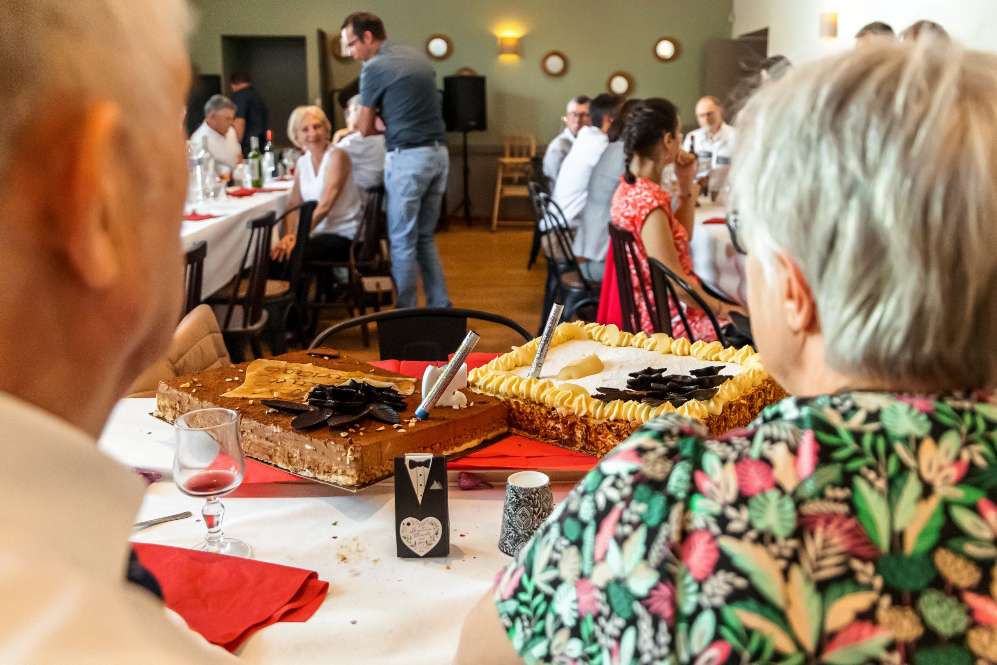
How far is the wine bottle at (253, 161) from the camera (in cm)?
594.1
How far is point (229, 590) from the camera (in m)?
1.040
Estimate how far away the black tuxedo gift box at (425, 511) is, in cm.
115.8
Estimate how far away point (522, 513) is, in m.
1.158
